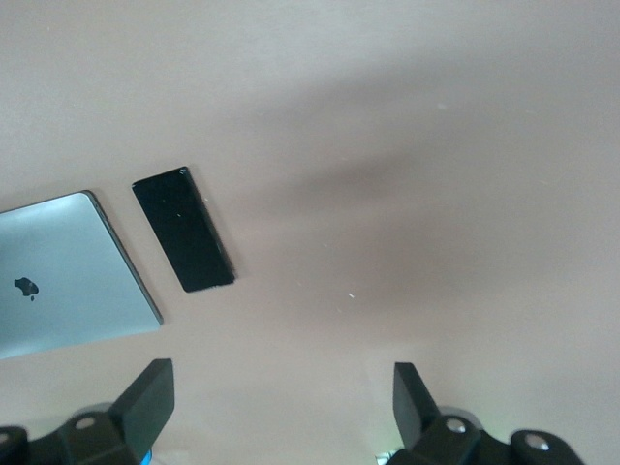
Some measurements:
farther of point (262, 139) and point (226, 278) = point (226, 278)
the phone at (183, 229) distance to camera (cm) = 46.2
camera-to-point (460, 221) distance (cm) = 44.0
depth to point (389, 225) (cm) = 44.9
true distance point (460, 221) to the phone at (183, 229) (cm) = 33.4
point (153, 215) depth from viewpoint (cm) = 45.7
depth to point (232, 237) (cm) = 47.0
